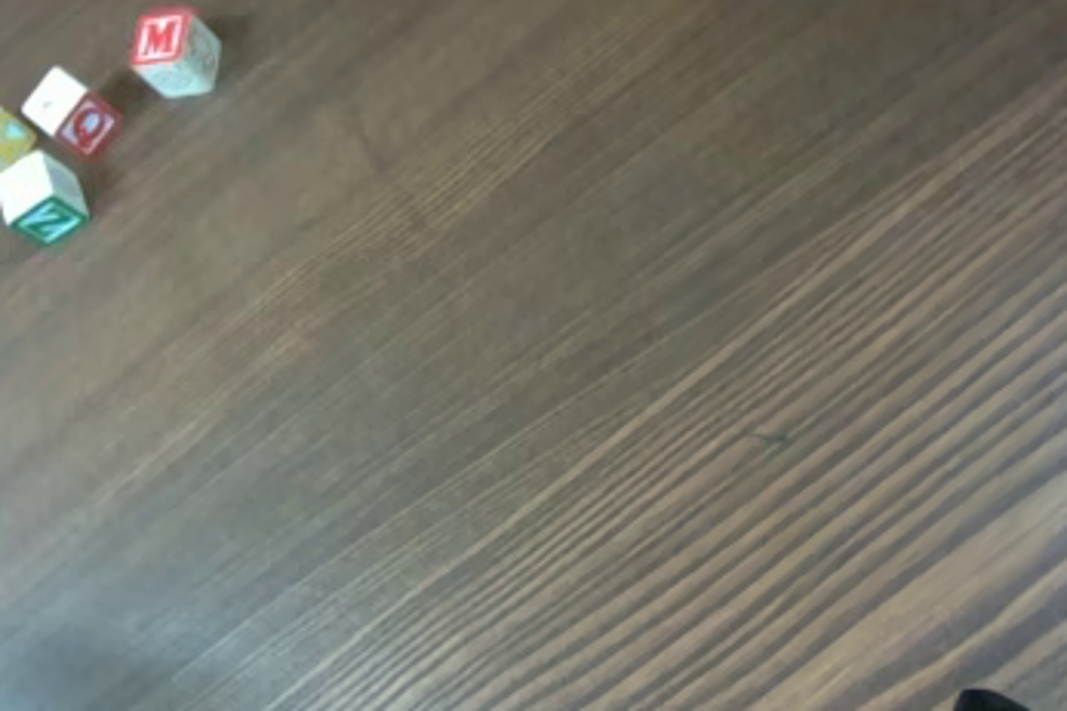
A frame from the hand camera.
width of the numbered block at (176,47) less than 0.03 m? Write 1 for yes and 0 for no. -> 0
For the numbered block at (176,47) to end up horizontally centred in the image, which way sideways does it need to move? -> Right
